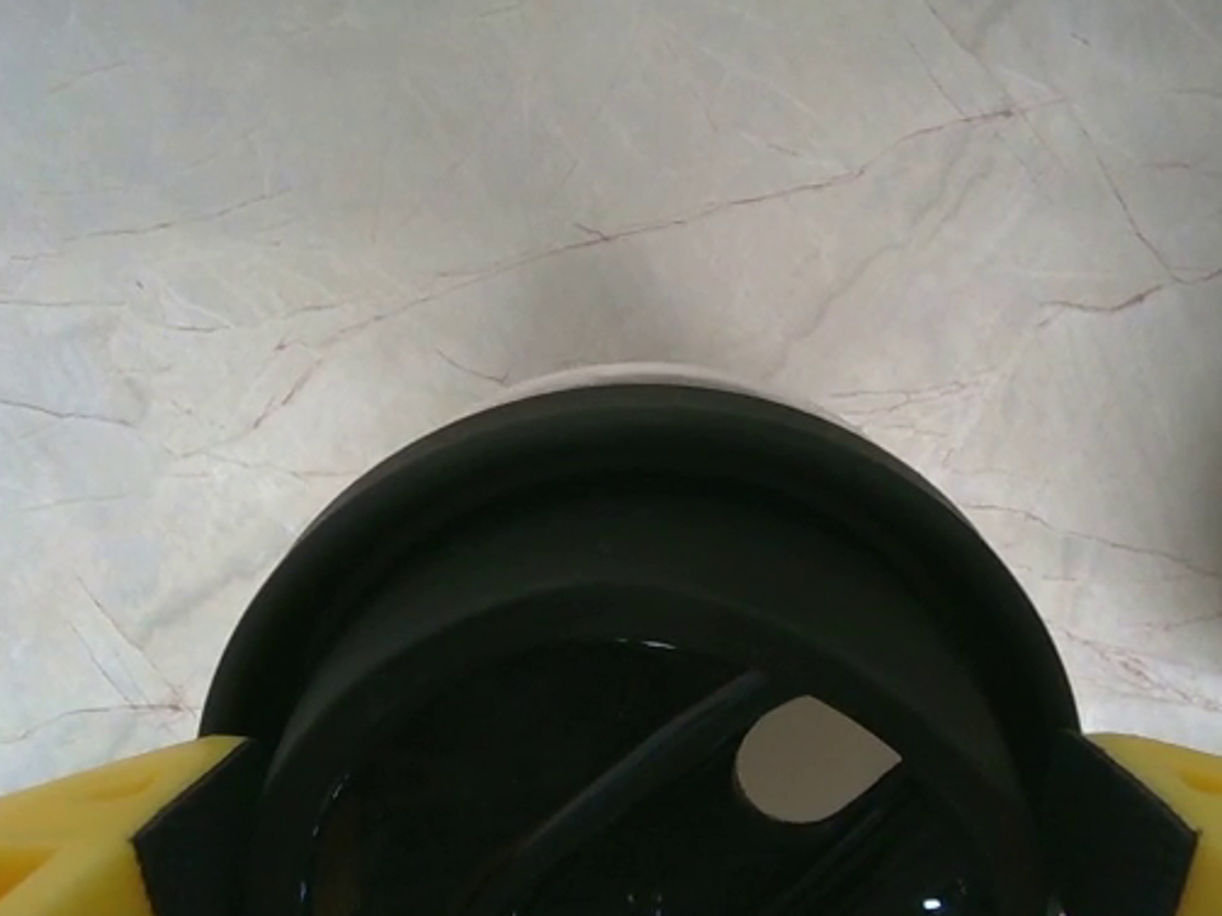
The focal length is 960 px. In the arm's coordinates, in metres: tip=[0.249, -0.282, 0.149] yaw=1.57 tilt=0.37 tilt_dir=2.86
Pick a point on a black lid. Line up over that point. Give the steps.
Black lid: at (642, 764)
Where the gripper would land: (662, 787)
Gap right in the image ~ -0.003 m
Gap up in the image ~ 0.006 m
Image right, in the arm's axes = (cos(yaw), sin(yaw)) = (cos(1.57), sin(1.57)) = (0.001, 1.000)
Image up, in the arm's axes = (-sin(yaw), cos(yaw)) = (-1.000, 0.001)
Move = gap right * image right + gap up * image up = -0.003 * (0.001, 1.000) + 0.006 * (-1.000, 0.001) = (-0.006, -0.003) m
Target = tip + move = (0.249, -0.282) + (-0.006, -0.003) = (0.243, -0.285) m
Length of the move = sqrt((-0.006)**2 + (-0.003)**2) = 0.007 m
Lined up before moving (within 0.02 m)? 0.007 < 0.02, so yes
